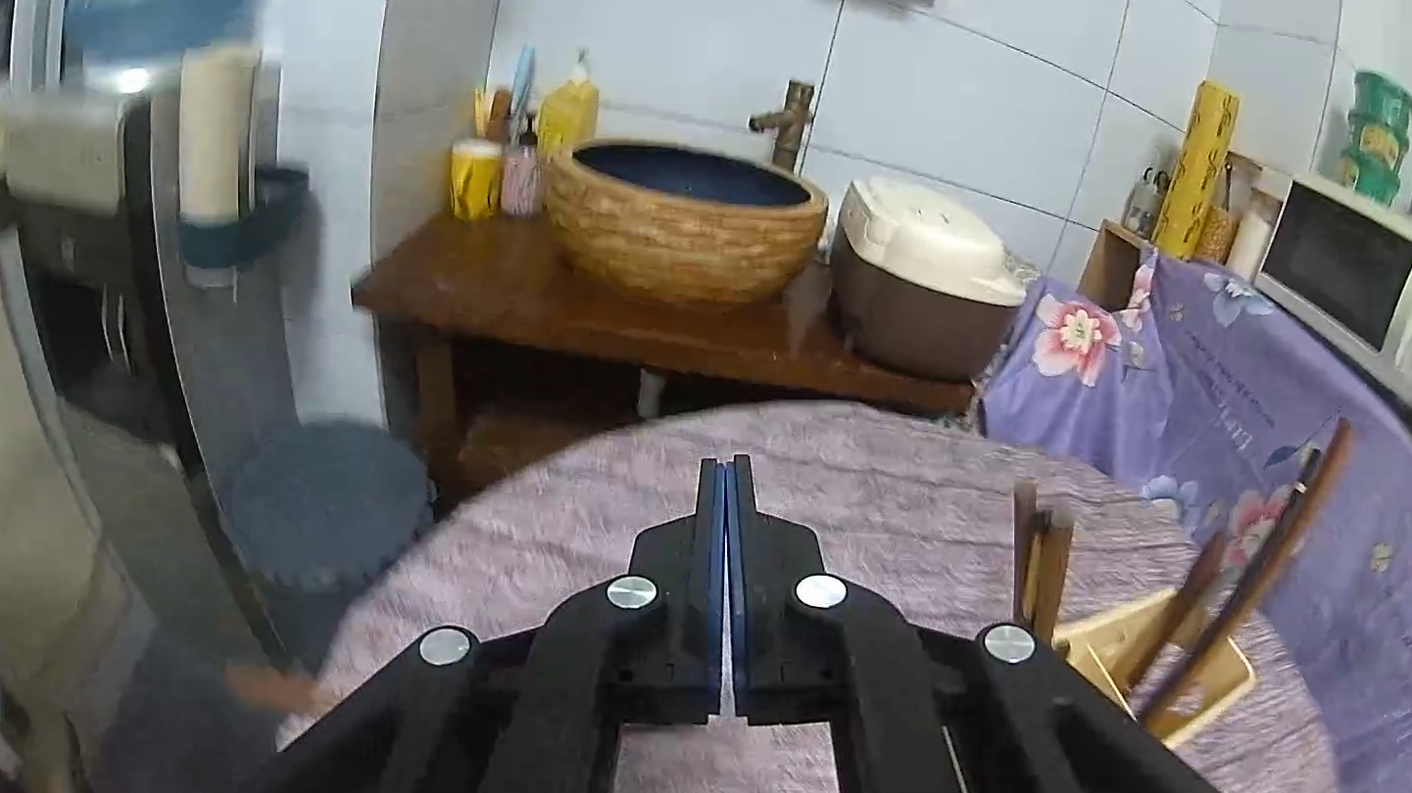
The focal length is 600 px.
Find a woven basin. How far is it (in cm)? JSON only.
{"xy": [685, 223], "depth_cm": 62.6}
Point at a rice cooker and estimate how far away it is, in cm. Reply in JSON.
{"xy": [918, 269], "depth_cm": 60.7}
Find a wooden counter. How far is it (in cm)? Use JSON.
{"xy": [565, 310], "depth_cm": 66.3}
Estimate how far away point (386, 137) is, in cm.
64.6
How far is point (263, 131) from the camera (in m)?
0.57
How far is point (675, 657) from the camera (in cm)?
6.8
